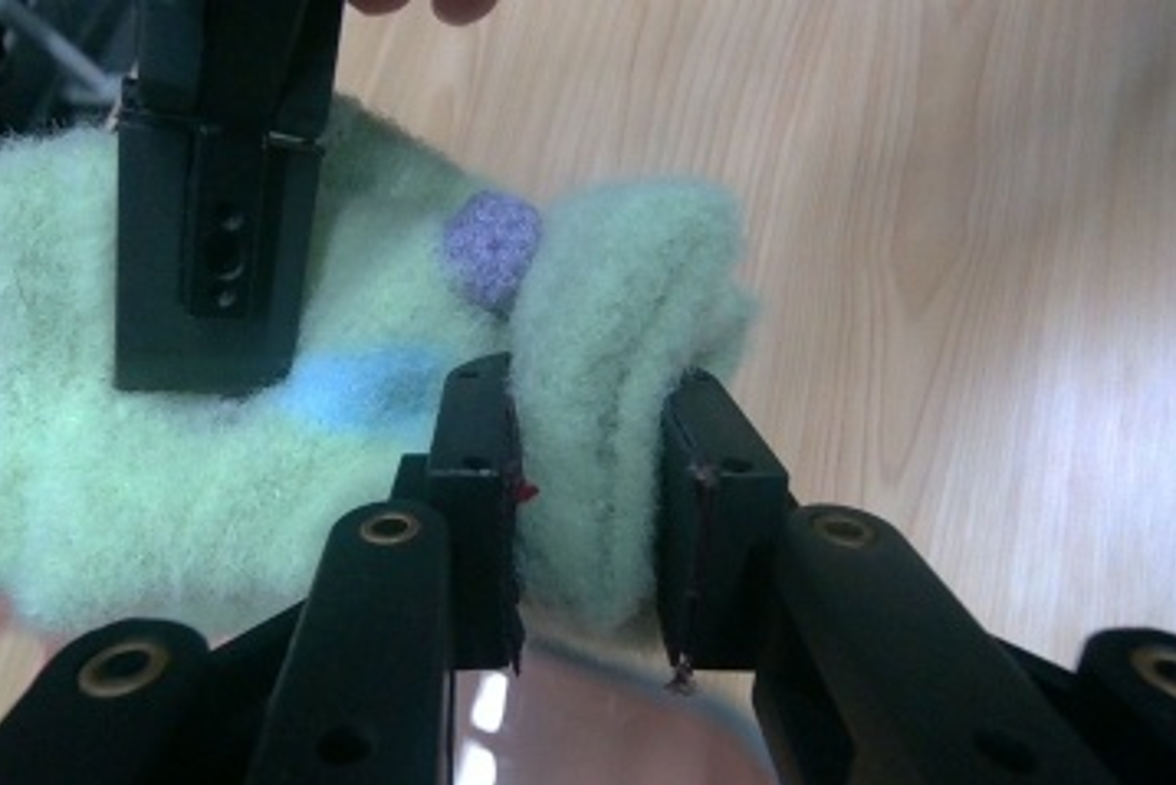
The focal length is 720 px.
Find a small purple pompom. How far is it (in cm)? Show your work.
Location: (497, 224)
Edge pixels: (449, 229), (527, 264)
Apparent span = sqrt((527 - 449)^2 + (264 - 229)^2) = 85 px
Physical span: about 1.3 cm
Depth = focal length * physical span / apparent span = 720 * 1.3 / 85 = 11.0 cm
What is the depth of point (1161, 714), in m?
0.05
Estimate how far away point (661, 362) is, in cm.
8.9
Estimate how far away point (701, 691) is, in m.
0.22
